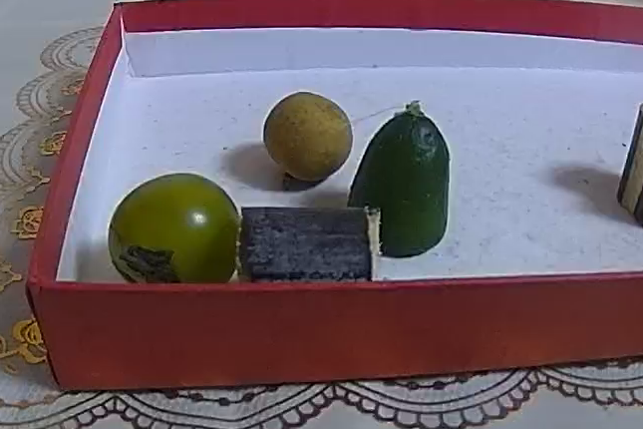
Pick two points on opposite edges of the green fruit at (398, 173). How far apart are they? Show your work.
Real span ≈ 3.4 cm
Edges: (373, 137), (442, 237)
Apparent span = √((442 − 373)² + (237 − 137)²) = 121 px
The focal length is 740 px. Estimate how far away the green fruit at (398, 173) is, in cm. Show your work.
Distance = focal length × real span / apparent span = 740 × 3.4 / 121 = 20.8 cm
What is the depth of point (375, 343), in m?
0.162
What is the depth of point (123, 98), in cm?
28.2
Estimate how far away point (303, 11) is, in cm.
29.7
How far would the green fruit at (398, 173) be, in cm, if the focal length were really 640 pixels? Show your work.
Distance = focal length × real span / apparent span = 640 × 3.4 / 121 = 18.0 cm
